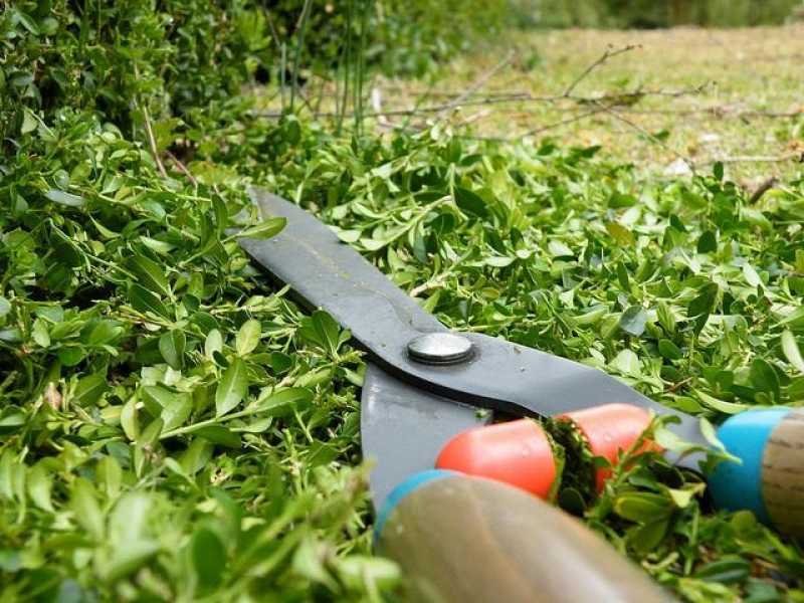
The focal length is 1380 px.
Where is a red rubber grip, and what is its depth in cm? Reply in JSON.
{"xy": [504, 455], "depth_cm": 43.9}
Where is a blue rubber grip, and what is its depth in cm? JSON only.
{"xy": [751, 454], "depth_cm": 43.4}
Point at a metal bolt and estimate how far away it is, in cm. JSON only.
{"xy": [439, 348], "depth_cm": 51.5}
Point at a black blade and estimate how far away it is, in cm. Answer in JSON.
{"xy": [406, 319], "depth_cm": 54.9}
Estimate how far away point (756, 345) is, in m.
0.543
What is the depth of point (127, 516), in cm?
38.3
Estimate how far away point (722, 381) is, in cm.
50.9
